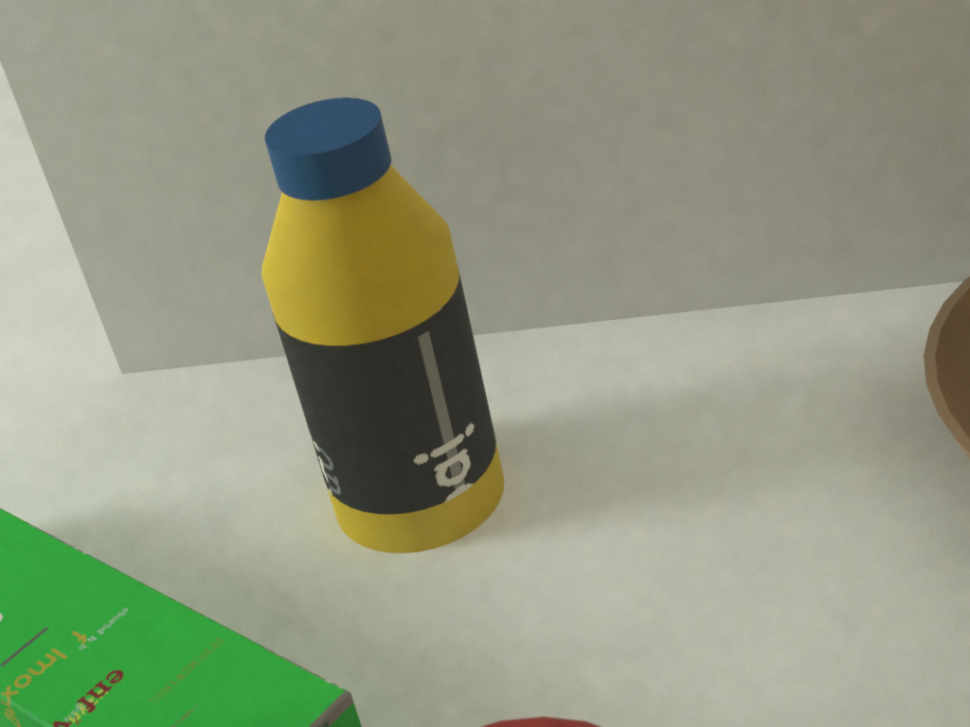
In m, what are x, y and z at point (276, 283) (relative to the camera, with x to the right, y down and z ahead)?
(-0.054, -0.021, 0.396)

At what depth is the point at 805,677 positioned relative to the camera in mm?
374

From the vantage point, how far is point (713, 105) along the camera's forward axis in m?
0.464

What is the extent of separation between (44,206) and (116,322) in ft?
0.506

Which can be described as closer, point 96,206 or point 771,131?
point 771,131

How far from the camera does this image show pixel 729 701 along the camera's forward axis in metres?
0.372

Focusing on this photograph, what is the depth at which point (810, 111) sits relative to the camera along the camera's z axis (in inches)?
18.22

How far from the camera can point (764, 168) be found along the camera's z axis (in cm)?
47.5

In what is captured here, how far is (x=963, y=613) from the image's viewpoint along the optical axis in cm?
38.2

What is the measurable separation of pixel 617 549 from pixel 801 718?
0.078 metres

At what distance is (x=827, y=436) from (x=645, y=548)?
67 mm

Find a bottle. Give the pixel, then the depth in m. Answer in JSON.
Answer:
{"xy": [377, 334], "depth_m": 0.392}

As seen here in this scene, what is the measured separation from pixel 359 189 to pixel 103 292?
16.9cm

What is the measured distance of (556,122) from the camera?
47.0 centimetres

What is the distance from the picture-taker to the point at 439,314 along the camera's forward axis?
1.312 ft

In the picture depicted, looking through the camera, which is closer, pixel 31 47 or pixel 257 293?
pixel 31 47

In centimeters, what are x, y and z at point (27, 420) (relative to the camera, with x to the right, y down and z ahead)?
(-15.7, 2.0, 52.5)
